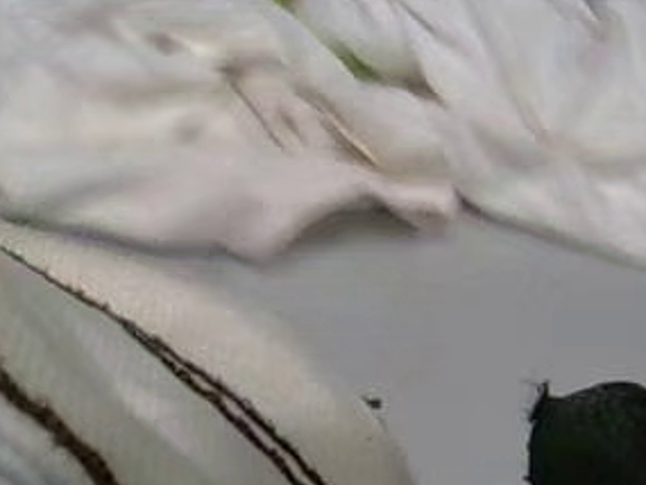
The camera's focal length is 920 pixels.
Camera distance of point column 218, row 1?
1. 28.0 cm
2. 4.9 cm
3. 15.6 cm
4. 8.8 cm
1.
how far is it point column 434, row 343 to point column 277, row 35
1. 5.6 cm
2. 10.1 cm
2.
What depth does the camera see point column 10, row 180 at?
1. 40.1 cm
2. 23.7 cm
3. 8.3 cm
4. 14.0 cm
2.
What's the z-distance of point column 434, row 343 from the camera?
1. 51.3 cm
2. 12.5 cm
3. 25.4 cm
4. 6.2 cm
3.
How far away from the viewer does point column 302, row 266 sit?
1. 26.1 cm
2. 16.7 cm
1.
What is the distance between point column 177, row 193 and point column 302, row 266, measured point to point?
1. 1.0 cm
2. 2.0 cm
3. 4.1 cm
3.
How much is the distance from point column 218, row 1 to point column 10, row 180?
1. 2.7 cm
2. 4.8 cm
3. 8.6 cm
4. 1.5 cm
3.
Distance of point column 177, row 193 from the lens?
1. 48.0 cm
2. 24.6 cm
2.
